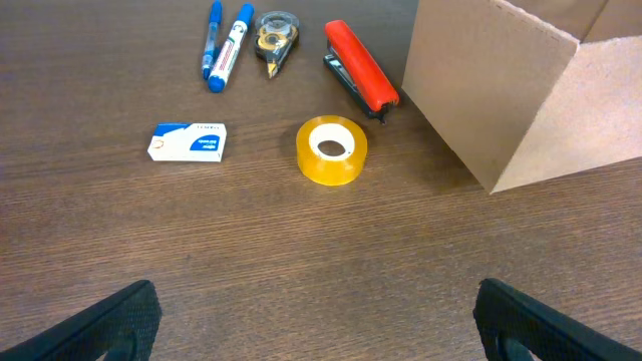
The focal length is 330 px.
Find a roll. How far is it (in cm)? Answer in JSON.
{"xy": [331, 169], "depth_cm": 23.6}
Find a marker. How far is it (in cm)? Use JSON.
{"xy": [224, 64], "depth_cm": 29.7}
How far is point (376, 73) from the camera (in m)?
0.271
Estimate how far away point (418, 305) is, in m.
0.197
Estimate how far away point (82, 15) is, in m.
0.364
